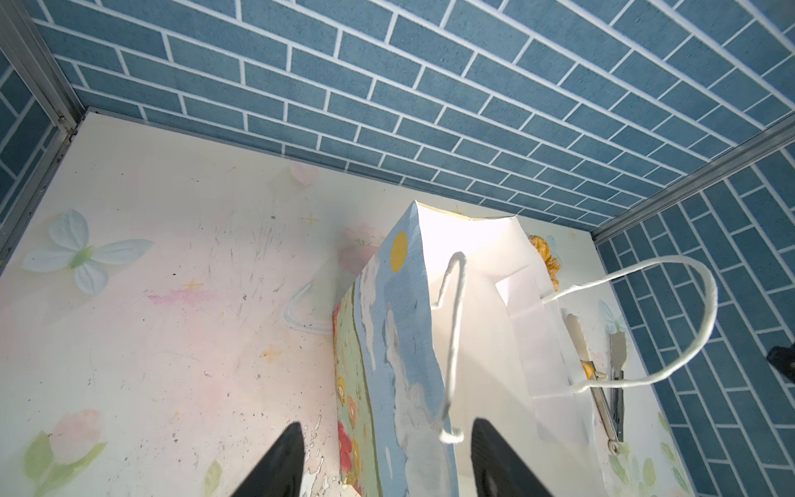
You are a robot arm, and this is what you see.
- Say the move that gets the fingers lined up with the paper bag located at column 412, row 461.
1) right: 1.7 centimetres; down: 8.5 centimetres
2) right: 1.7 centimetres; up: 8.5 centimetres
- 1) right: 1.7 centimetres; down: 8.5 centimetres
- Would a 2 centimetres advance of the TCP along its approach vector fall short of the paper bag?
1) No
2) Yes
- 2) Yes
